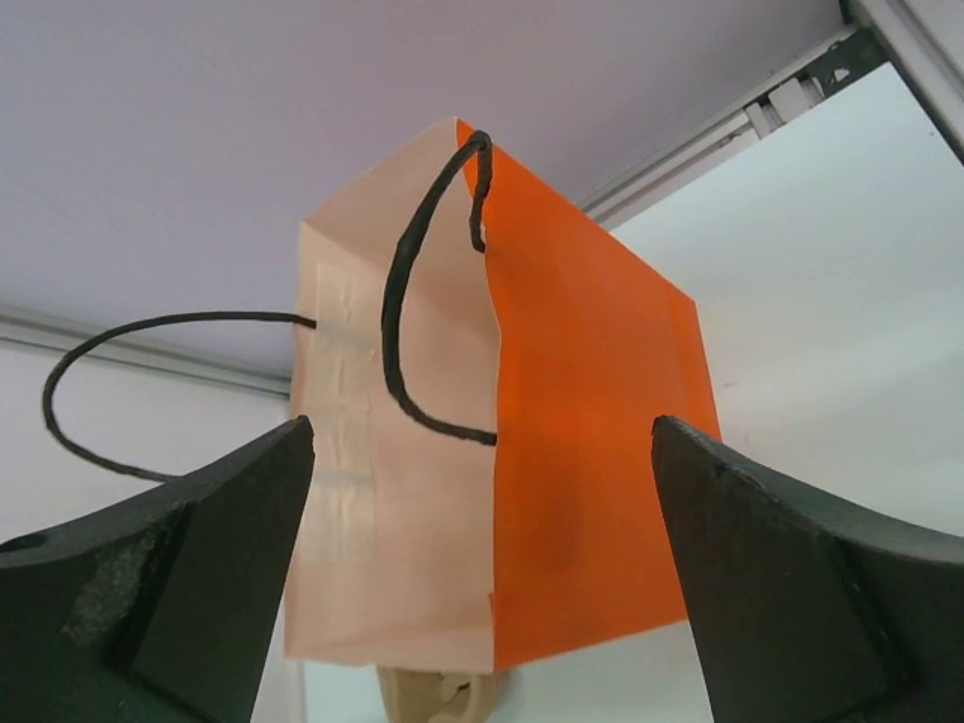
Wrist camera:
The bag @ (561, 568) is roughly 0.191 metres across.
